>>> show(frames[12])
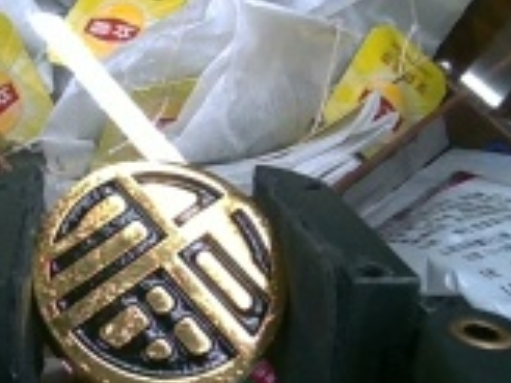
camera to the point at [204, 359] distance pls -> 8.5cm
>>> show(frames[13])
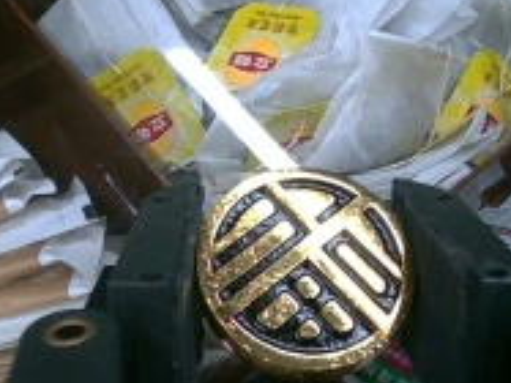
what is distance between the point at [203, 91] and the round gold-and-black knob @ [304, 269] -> 8.8cm
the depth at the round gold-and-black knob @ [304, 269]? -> 8.4cm
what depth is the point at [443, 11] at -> 16.4cm
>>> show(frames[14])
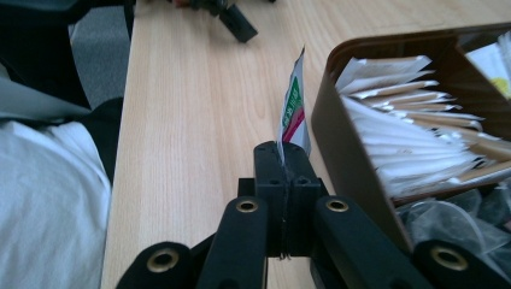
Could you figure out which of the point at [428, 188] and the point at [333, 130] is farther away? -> The point at [333, 130]
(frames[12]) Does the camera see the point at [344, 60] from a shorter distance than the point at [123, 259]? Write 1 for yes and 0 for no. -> 0
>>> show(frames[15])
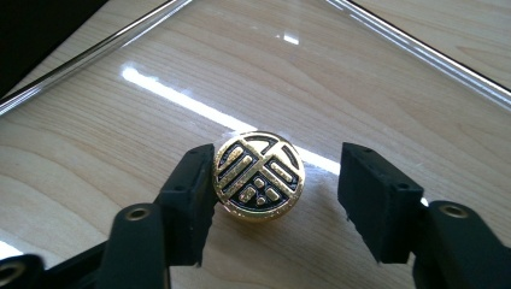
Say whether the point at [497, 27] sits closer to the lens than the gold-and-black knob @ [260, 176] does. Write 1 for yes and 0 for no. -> 0
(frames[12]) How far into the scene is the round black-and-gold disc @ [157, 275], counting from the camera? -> 8.8cm
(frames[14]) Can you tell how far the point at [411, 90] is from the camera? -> 21.4cm
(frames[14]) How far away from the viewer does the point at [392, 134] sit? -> 16.7cm
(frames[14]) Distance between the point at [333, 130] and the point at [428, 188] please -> 6.7cm
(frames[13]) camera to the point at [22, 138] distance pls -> 18.7cm
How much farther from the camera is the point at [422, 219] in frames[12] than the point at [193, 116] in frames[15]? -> 4.1cm
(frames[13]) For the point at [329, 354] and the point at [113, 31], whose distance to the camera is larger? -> The point at [113, 31]
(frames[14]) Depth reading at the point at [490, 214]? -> 14.2cm
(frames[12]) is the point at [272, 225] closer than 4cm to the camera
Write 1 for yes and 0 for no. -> 0
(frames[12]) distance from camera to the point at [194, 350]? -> 8.5cm
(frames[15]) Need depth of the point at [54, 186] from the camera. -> 12.1cm
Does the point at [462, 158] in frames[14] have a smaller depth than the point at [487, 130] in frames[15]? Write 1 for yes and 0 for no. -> 0
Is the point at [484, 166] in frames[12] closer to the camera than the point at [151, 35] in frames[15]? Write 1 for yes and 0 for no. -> 0
